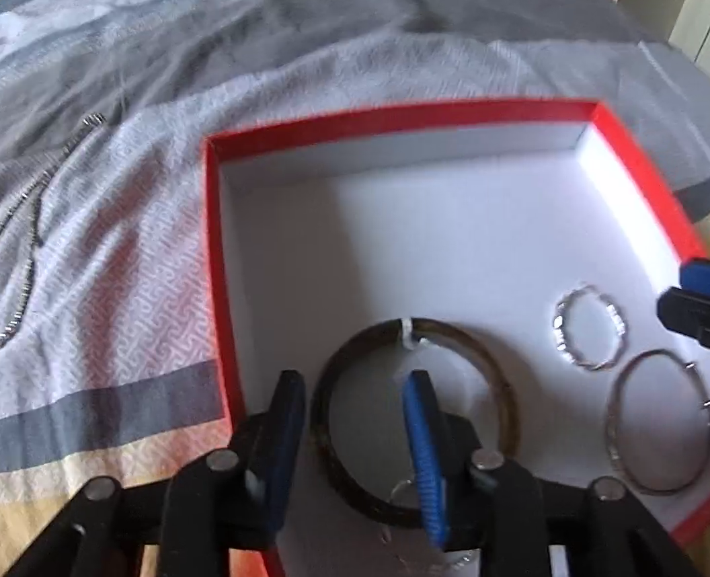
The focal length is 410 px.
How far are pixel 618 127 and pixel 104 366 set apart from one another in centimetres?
26.7

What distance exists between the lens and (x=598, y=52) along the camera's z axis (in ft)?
0.945

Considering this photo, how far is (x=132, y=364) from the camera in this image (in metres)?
0.143

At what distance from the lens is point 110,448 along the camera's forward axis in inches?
4.87

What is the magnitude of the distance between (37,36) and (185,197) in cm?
42.1

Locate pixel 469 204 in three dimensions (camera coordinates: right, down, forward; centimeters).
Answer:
(5.5, -4.0, 18.9)

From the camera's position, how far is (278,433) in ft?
0.303

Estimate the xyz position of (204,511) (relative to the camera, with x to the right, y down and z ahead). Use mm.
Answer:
(-27, 41, 64)

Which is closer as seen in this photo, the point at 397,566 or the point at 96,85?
the point at 397,566

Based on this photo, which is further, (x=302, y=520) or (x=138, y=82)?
(x=138, y=82)

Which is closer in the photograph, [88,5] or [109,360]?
[109,360]

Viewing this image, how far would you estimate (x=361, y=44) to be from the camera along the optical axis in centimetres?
23.6

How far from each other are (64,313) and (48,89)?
24.0 centimetres

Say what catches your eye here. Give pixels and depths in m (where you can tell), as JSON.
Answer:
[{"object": "twisted silver hoop", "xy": [562, 339]}, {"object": "large thin hoop", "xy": [616, 426]}, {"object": "red box", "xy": [400, 120], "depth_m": 0.171}, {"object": "brown bangle", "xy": [485, 370]}, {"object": "beaded necklace", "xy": [18, 259]}, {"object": "small hoop", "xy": [420, 557]}]

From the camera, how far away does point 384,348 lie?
15.3 centimetres

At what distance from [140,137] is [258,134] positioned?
0.107 meters

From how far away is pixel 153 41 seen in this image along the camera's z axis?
0.273 m

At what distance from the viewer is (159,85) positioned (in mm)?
234
